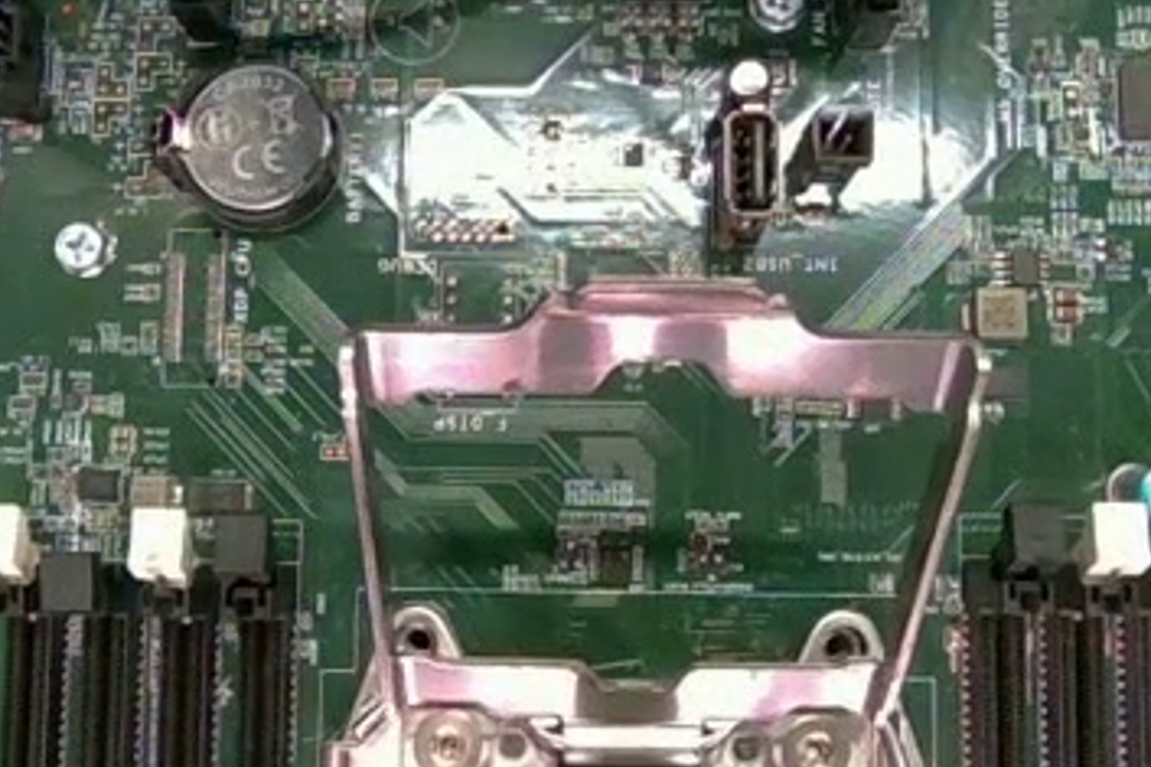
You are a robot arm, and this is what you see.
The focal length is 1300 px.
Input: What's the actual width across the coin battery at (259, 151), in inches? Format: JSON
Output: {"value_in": 0.9}
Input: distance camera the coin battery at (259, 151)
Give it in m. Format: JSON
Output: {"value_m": 0.170}
